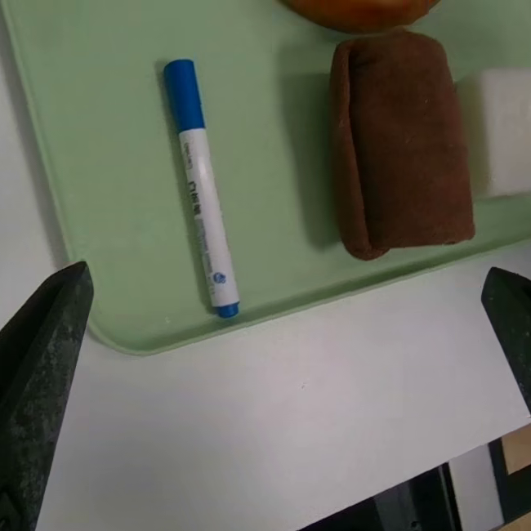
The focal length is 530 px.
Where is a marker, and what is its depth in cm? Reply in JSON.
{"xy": [204, 192], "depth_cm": 29.4}
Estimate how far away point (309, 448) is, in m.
0.342
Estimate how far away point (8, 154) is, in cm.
27.4
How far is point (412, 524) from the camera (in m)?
0.519
